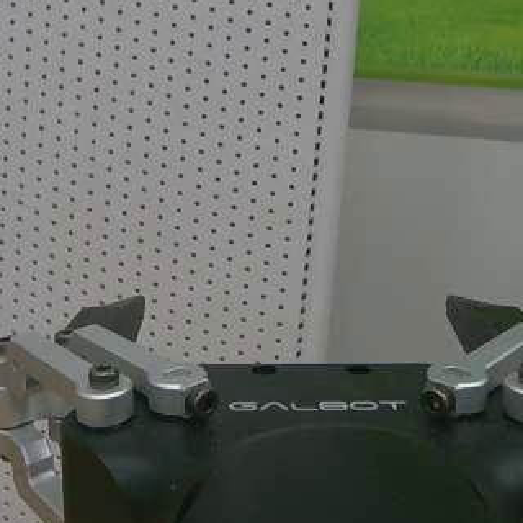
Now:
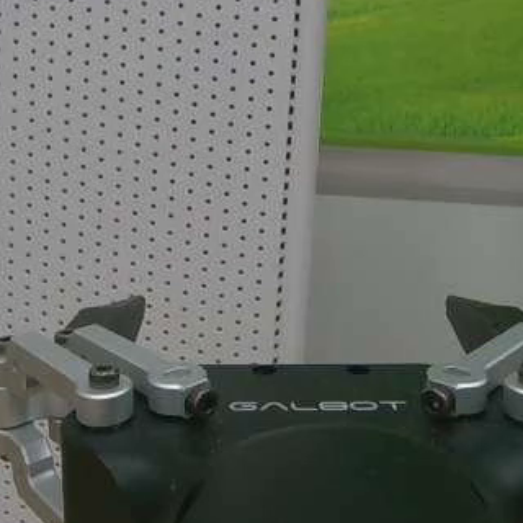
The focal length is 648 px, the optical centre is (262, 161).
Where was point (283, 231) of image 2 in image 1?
[322, 100]
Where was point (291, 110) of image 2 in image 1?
out of view
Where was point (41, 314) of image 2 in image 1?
[71, 184]
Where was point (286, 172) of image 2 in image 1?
[327, 38]
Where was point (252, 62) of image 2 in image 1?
out of view
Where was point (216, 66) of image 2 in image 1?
out of view
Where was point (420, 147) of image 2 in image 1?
[453, 82]
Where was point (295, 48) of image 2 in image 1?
out of view
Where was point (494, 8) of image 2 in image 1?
out of view
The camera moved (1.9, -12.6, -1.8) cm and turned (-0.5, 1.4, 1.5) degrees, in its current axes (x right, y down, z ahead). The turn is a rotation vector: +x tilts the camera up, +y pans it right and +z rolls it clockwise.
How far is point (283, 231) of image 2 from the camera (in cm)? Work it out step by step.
Match in image 1: (322, 100)
Lens distortion: small
Corrected for the turn = (322, 100) rotated by (0.5, -1.4, -1.5) degrees = (304, 93)
Disparity in y = 93 - 231 = -138 px
Pixels from centre = 93 - 161 = -68 px
Depth = (focal length * move down - pixels from centre * move ahead) / disparity = (648 * (-12.6) - (-68) * (-1.8)) / (-138) = (-8164.8 - 122.4) / (-138) = -8287.2 / (-138) = 60.1 cm
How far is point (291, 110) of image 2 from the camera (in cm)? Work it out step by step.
Match in image 1: out of view, so can't triangulate
Estimated depth ~ 58.8 cm
